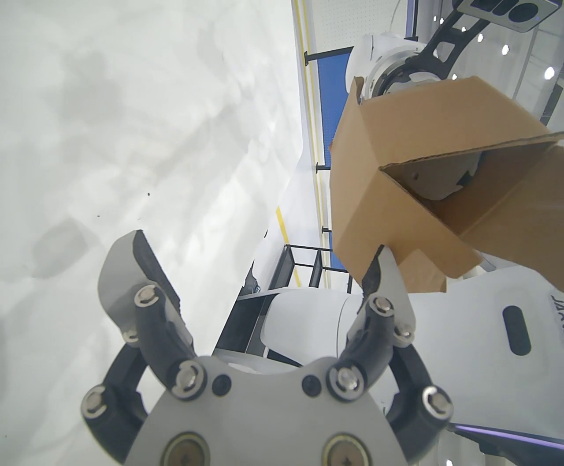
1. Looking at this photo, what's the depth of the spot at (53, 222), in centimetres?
12.1 centimetres, roughly.
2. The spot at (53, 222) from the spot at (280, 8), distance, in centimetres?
roughly 53.6 centimetres
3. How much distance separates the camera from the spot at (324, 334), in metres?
Maybe 0.425 metres.
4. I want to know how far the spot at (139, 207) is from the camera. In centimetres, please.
Around 17.6 centimetres.
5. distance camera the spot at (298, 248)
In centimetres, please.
The camera is 262.6 centimetres from the spot at (298, 248).
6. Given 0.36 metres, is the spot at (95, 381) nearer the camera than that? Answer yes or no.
Yes.
